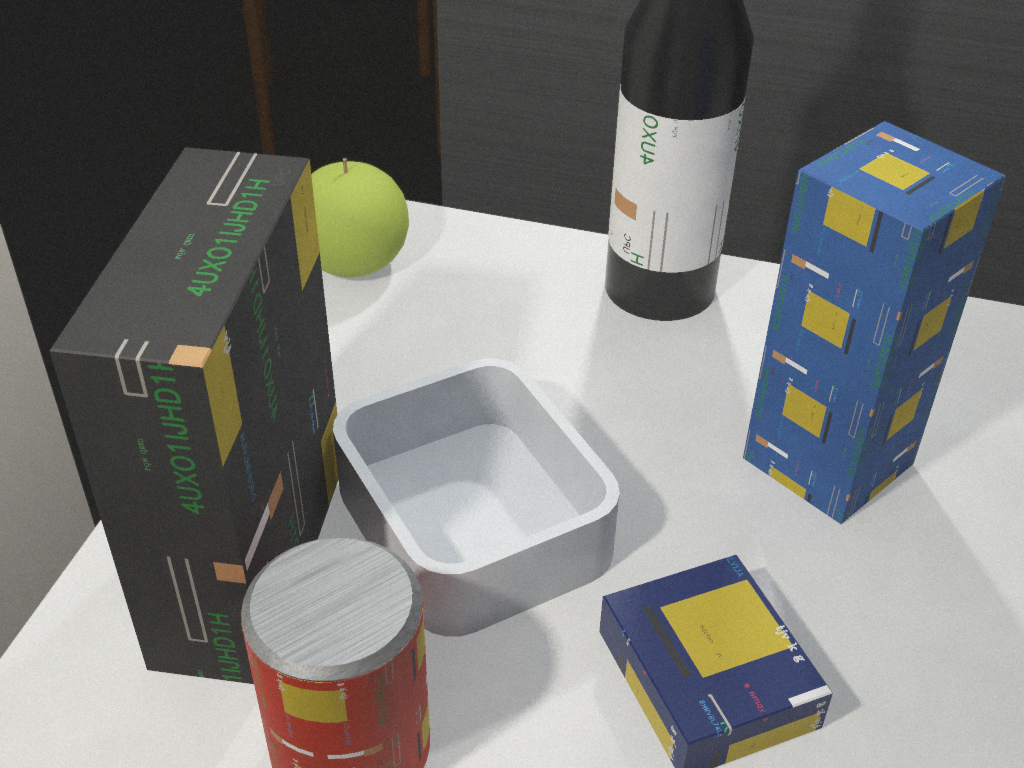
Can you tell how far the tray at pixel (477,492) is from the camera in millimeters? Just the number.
697
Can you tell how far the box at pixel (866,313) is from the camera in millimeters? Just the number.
602
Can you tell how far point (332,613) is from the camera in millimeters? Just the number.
498
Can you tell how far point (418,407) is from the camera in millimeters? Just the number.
703
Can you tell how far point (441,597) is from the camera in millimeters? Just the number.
605
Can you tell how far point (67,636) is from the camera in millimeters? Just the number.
622
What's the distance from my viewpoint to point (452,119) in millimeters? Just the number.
1183
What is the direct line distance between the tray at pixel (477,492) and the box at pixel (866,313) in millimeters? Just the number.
235
